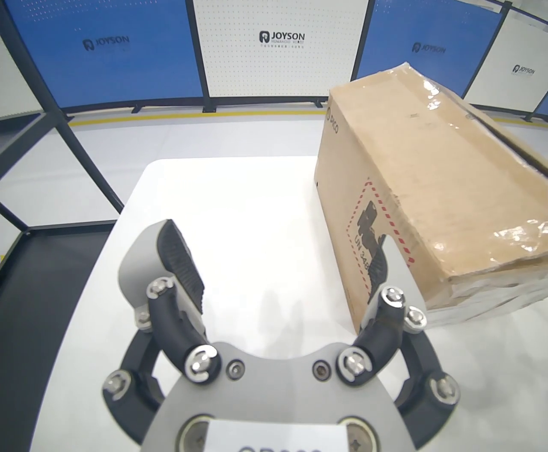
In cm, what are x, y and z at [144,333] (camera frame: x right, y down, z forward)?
(-5.5, 4.4, 8.0)

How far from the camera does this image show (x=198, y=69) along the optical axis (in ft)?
5.887

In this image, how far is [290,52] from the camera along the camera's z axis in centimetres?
179.1

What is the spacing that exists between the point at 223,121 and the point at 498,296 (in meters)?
2.217

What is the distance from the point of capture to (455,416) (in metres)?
0.187

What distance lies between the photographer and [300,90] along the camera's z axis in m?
2.059

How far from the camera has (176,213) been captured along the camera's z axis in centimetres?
35.8

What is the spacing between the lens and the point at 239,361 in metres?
0.061

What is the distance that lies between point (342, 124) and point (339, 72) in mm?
2267

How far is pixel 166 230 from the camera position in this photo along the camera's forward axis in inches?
3.84

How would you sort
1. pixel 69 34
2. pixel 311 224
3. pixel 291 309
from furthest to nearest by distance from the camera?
pixel 69 34 > pixel 311 224 > pixel 291 309

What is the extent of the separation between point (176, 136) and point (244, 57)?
3.079ft

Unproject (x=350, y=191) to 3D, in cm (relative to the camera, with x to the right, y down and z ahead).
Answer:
(8.4, -4.0, 23.8)

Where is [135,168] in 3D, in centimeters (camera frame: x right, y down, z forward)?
(-105.8, -42.8, 147.2)

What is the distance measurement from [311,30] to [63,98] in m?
2.404

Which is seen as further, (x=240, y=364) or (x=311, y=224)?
(x=311, y=224)

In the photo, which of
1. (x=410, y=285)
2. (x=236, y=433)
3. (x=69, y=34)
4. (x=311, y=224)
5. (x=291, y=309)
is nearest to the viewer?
(x=236, y=433)

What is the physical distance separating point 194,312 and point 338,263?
9.68 inches

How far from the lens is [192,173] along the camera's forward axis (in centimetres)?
42.8

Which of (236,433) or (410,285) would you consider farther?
(410,285)

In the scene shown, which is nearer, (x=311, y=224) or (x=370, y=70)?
(x=311, y=224)

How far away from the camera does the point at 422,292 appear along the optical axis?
0.444 feet

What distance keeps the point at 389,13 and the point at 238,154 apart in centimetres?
180.6
